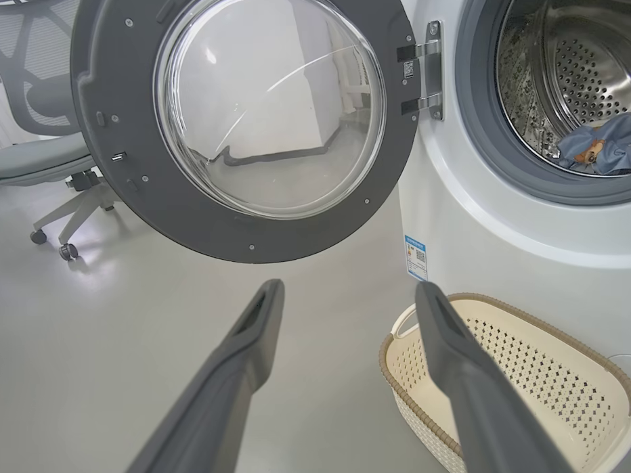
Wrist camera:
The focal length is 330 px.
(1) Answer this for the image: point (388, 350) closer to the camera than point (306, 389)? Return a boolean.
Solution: true
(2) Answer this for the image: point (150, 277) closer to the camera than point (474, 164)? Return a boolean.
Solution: false
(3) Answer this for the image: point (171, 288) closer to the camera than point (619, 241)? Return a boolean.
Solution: false
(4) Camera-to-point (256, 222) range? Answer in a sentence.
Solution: From the look of it, point (256, 222) is 491 millimeters from the camera.
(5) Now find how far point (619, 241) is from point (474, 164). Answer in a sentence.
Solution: Measured in 3D, the distance from point (474, 164) to point (619, 241) is 211 millimeters.
